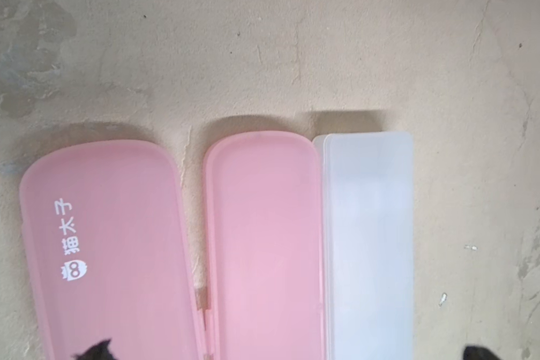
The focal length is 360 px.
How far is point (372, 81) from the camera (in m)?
0.27
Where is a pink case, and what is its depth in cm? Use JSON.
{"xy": [263, 202], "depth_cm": 22.0}
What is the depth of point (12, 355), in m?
0.18
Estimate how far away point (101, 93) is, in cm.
19.5
